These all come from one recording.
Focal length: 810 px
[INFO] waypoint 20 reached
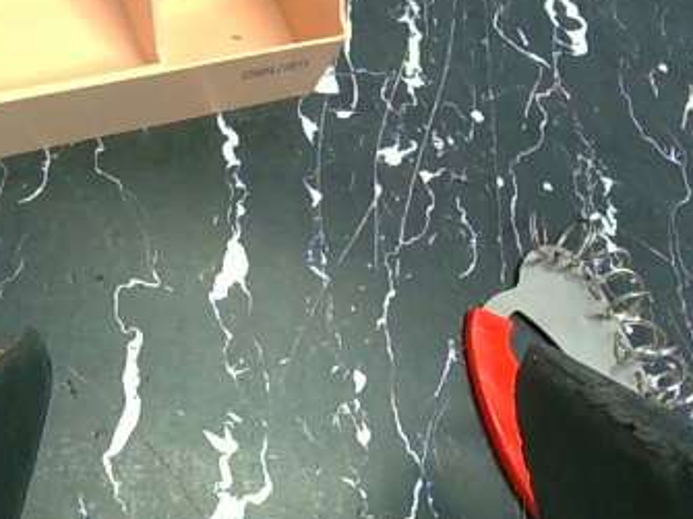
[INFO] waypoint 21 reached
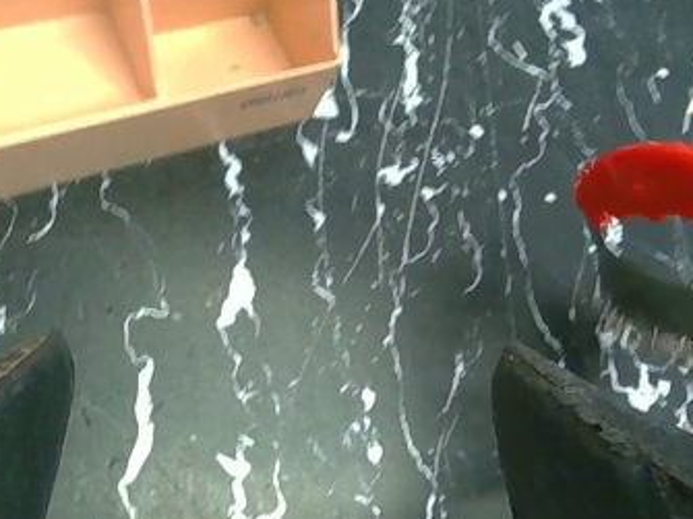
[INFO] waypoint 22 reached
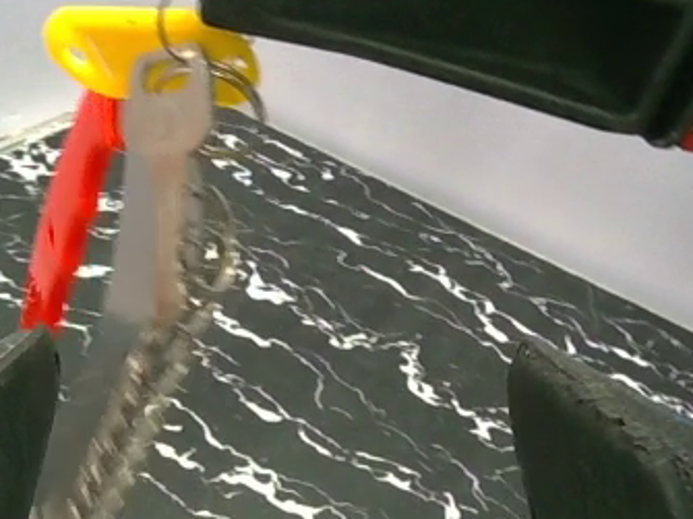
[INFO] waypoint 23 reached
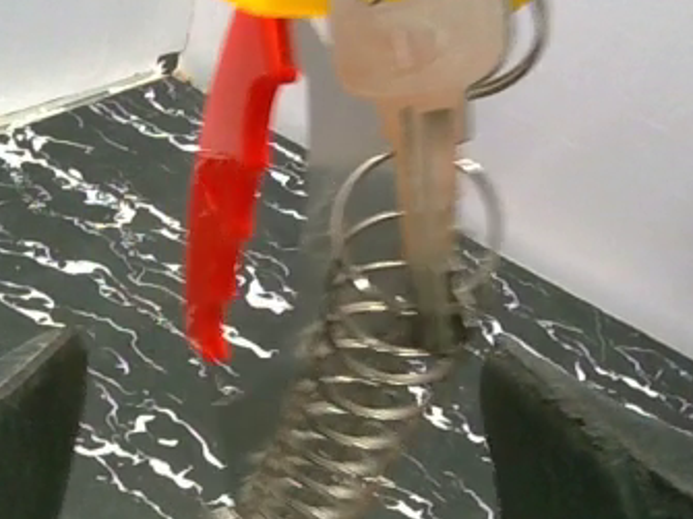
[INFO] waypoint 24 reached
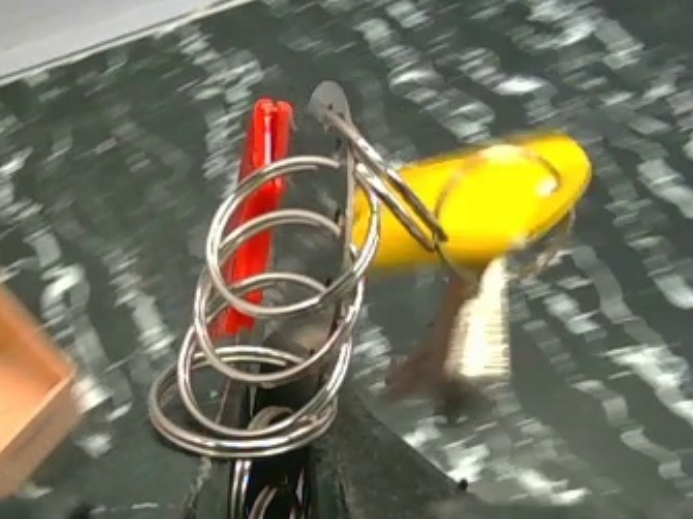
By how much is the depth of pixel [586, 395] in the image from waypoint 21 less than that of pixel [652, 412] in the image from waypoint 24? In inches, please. 13 inches
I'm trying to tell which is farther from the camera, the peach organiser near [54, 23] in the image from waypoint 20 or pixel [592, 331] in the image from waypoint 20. pixel [592, 331] in the image from waypoint 20
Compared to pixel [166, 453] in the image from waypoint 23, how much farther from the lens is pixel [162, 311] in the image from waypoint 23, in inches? around 4 inches
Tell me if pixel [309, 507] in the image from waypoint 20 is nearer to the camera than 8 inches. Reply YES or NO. NO
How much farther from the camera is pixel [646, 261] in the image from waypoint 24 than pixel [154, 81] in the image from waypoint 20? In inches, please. 8 inches
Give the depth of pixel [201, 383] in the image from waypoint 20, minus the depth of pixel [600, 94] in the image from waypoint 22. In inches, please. 6 inches
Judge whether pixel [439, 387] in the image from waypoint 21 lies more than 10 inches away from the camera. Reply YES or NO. YES
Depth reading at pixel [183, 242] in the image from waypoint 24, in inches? around 19 inches
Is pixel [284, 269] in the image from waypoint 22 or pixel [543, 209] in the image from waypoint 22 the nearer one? pixel [284, 269] in the image from waypoint 22
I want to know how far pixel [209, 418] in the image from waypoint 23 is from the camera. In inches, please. around 20 inches
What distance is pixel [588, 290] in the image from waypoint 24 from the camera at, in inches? around 19 inches
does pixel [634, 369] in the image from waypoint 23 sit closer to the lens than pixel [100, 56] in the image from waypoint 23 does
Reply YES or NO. YES
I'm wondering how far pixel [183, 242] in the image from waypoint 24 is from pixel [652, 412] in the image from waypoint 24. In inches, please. around 11 inches
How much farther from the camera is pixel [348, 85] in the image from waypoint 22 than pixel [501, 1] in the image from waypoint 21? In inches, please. 17 inches
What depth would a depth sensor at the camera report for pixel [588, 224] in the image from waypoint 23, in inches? around 31 inches
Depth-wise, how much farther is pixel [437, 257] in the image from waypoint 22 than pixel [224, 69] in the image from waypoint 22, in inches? around 24 inches
